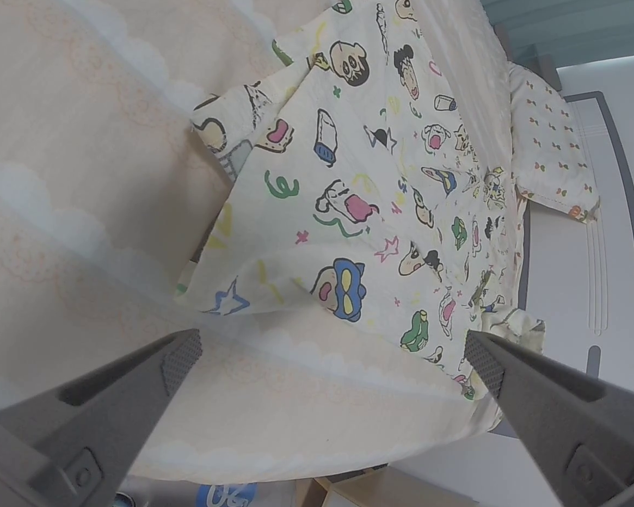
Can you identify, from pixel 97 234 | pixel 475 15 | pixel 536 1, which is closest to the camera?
pixel 97 234

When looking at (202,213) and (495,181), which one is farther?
(495,181)

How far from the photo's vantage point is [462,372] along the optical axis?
14.14 inches

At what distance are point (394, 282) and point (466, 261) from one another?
0.754 ft

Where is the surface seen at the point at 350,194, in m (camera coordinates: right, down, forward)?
(0.021, -0.036, 0.171)

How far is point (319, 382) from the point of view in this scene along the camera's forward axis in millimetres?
191

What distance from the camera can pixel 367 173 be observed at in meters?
0.185

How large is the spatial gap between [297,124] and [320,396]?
17.8 centimetres

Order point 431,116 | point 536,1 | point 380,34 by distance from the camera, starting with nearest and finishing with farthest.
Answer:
point 380,34 → point 431,116 → point 536,1

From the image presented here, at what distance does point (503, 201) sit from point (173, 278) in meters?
0.627

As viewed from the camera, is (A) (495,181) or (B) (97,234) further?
(A) (495,181)

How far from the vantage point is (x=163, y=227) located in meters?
0.115

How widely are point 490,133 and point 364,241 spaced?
59.5cm

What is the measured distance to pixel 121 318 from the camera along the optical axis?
0.105 m

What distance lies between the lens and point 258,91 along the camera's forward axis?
13.5 cm

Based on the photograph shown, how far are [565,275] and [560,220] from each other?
0.219 m

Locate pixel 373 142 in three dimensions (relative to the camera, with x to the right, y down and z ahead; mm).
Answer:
(41, -80, 192)

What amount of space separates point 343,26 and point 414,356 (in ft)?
1.051

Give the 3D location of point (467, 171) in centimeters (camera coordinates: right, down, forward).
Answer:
(21.9, -11.4, 36.5)

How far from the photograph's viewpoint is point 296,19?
0.492 feet

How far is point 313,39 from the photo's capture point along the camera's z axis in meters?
0.158

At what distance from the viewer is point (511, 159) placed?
0.765 metres

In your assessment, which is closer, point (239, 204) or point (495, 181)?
point (239, 204)
